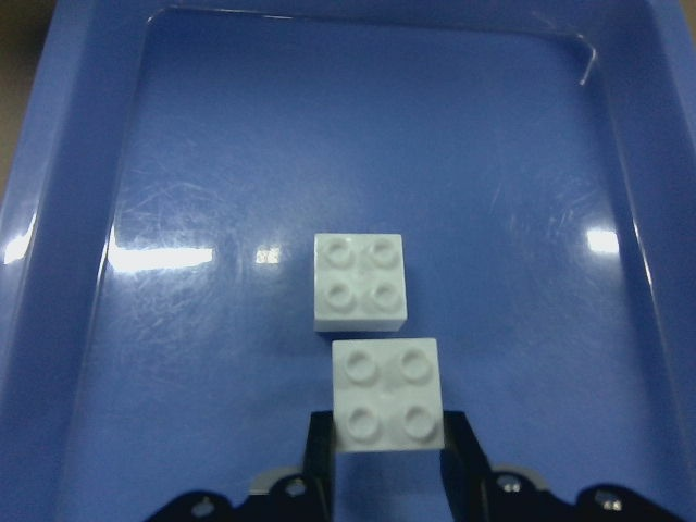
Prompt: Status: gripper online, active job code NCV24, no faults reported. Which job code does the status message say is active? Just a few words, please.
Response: NCV24

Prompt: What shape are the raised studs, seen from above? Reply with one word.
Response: Round

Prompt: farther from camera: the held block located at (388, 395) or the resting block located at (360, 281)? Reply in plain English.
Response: Farther: the resting block

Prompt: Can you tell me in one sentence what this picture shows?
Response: A dark gripper holds a white studded toy brick above a blue tray, where a similar white brick is resting.

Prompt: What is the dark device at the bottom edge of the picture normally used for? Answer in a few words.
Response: Gripping and picking things up

